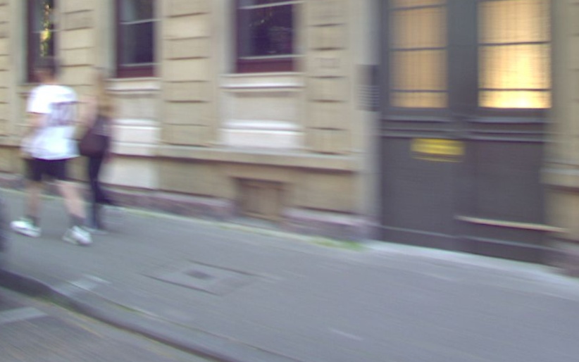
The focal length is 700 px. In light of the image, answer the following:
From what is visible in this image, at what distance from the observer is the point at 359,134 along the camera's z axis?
6.65 m

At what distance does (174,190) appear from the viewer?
8.30m

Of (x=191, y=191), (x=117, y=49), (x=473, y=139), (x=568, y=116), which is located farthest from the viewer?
(x=117, y=49)

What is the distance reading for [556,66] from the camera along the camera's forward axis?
223 inches

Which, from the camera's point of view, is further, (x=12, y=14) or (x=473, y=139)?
(x=12, y=14)

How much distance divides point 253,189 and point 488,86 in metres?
2.81

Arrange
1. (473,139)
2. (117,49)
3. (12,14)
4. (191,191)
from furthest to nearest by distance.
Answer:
(12,14)
(117,49)
(191,191)
(473,139)

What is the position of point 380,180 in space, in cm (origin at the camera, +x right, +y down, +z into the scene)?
(85, -1, 681)

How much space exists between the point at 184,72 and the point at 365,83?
7.90 feet

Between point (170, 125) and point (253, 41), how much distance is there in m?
1.41

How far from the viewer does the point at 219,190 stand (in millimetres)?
7823

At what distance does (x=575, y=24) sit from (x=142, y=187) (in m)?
5.32

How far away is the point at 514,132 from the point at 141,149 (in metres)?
4.46

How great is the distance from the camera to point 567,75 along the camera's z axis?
222 inches

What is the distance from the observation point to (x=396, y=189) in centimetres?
674

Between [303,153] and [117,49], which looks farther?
[117,49]

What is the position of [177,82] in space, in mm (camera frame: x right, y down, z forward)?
(-1326, -1117, 8132)

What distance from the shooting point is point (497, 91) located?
606cm

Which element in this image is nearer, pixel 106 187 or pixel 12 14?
pixel 106 187

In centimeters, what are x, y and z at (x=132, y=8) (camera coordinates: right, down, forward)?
(-218, -232, 946)

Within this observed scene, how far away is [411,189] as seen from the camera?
6.61 meters

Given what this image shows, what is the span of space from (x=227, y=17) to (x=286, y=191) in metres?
2.01

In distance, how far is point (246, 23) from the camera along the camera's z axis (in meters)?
7.90
